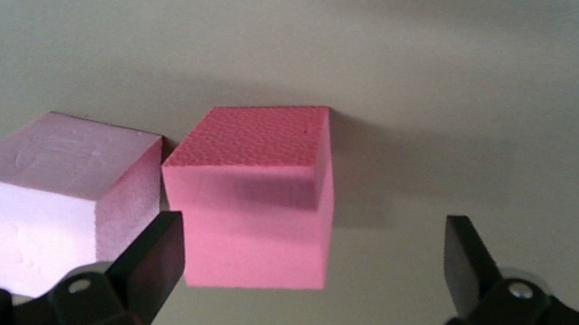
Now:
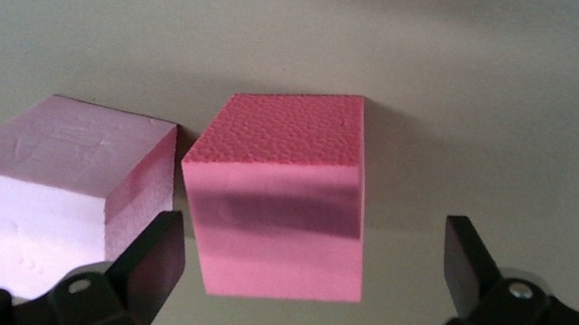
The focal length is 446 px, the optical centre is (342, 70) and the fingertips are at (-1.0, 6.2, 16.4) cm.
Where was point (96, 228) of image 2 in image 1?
[88, 228]
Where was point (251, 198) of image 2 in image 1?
[222, 197]
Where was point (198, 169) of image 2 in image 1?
[176, 172]
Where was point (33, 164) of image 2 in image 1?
[32, 173]
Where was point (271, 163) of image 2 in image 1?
[239, 165]
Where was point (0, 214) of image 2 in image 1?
[3, 218]
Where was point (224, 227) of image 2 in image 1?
[199, 223]
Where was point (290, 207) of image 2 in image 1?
[257, 204]
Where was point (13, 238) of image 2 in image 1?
[14, 239]
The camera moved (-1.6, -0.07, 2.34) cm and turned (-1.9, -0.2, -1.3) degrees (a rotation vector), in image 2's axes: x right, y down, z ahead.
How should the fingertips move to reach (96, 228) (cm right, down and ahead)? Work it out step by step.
Match in image 1: (88, 228)
Lens distortion: small
Corrected for the turn = (88, 228) rotated by (1.9, 0.2, 1.3) degrees = (89, 206)
Shift in y = 206 - 228 = -22 px
Pixels from centre = 206 - 70 = 136 px
Depth = (focal length * move down - pixels from centre * move ahead) / shift = (446 * (-0.07) - 136 * 2.34) / (-22) = (-31.22 - 318.24) / (-22) = -349.46 / (-22) = 15.9 cm
Right of the camera = (x - centre x) * depth / focal length = (96 - 342) * 15.9 / 446 = -8.8 cm
Down from the camera = (y - centre y) * depth / focal length = (228 - 70) * 15.9 / 446 = 5.6 cm
Offset = (right, down, depth) - fingertips = (-8.8, 5.6, 15.9) - (-1.0, 6.2, 16.4) = (-7.8, -0.6, -0.5) cm
Is that point where the fingertips would close? no
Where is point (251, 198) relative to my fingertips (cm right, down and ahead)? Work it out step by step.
Match in image 1: (222, 197)
Lens distortion: small
Corrected for the turn = (222, 197) rotated by (1.9, 0.2, 1.3) degrees = (222, 178)
Shift in x = 222 - 251 = -29 px
Pixels from centre = 222 - 342 = -120 px
Depth = (focal length * move right - pixels from centre * move ahead) / shift = (446 * (-1.6) - (-120) * 2.34) / (-29) = (-713.6 - (-280.8)) / (-29) = -432.8 / (-29) = 14.9 cm
Right of the camera = (x - centre x) * depth / focal length = (251 - 342) * 14.9 / 446 = -3.0 cm
Down from the camera = (y - centre y) * depth / focal length = (198 - 70) * 14.9 / 446 = 4.3 cm
Offset = (right, down, depth) - fingertips = (-3.0, 4.3, 14.9) - (-1.0, 6.2, 16.4) = (-2.0, -1.9, -1.5) cm
Is that point where the fingertips would close? no
